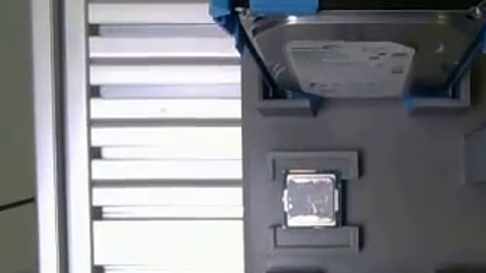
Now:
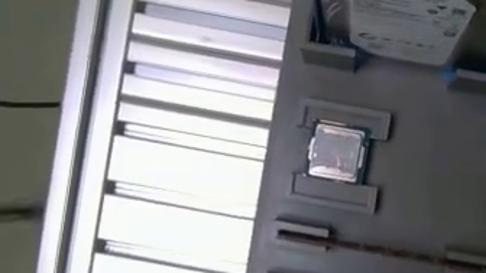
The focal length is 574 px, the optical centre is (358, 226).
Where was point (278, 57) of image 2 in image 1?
[237, 115]
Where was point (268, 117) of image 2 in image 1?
[239, 176]
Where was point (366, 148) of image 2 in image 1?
[339, 189]
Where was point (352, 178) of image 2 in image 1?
[331, 222]
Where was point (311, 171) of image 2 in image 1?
[290, 222]
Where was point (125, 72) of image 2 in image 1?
[92, 158]
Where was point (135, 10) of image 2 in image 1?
[90, 96]
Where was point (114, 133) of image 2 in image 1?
[93, 219]
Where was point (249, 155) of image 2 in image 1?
[228, 215]
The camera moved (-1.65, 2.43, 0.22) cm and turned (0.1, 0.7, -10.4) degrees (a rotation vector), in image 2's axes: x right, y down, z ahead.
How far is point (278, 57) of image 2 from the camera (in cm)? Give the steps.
In image 1: (237, 115)
Lens distortion: small
With the camera's turn undone = (237, 115) rotated by (-0.1, -0.7, 10.4) degrees = (252, 95)
Disparity in y = 95 - 57 = 38 px
Pixels from centre = 95 - 226 = -131 px
Depth = (focal length * move down - pixels from centre * move ahead) / disparity = (574 * 2.43 - (-131) * 0.22) / 38 = (1394.82 - (-28.82)) / 38 = 1423.64 / 38 = 37.5 cm
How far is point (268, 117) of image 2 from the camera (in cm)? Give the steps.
In image 1: (239, 176)
Lens distortion: small
With the camera's turn undone = (239, 176) rotated by (-0.1, -0.7, 10.4) degrees = (243, 156)
Disparity in y = 156 - 117 = 39 px
Pixels from centre = 156 - 226 = -70 px
Depth = (focal length * move down - pixels from centre * move ahead) / disparity = (574 * 2.43 - (-70) * 0.22) / 39 = (1394.82 - (-15.4)) / 39 = 1410.22 / 39 = 36.2 cm
